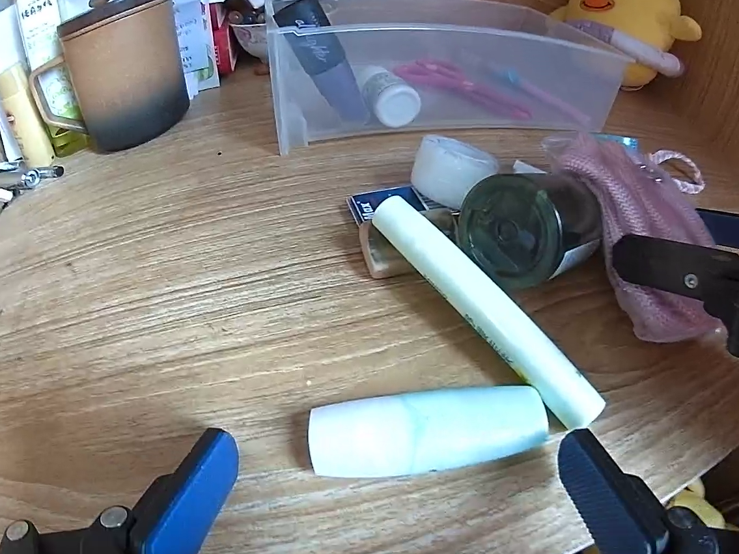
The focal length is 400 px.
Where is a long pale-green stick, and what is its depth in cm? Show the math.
Pixel: (483, 304)
Endpoints: (472, 327), (506, 294)
Apparent size = sqrt((506 - 472)^2 + (327 - 294)^2) = 47 px
Physical size ≈ 1.6 cm
Depth = focal length * physical size / apparent size = 400 * 1.6 / 47 = 13.6 cm
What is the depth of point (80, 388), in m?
0.12
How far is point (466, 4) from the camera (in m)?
0.29
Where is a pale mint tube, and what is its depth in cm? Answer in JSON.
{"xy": [429, 431], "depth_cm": 10.9}
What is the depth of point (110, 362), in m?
0.13
